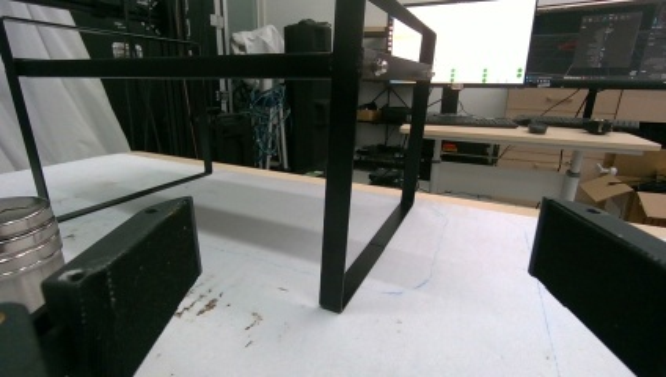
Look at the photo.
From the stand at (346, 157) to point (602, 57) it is 165 centimetres.
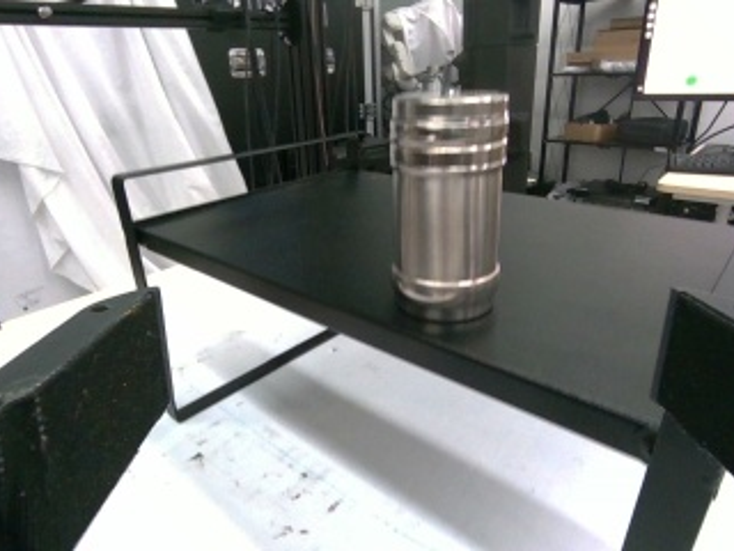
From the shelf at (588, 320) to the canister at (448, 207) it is 7 centimetres.
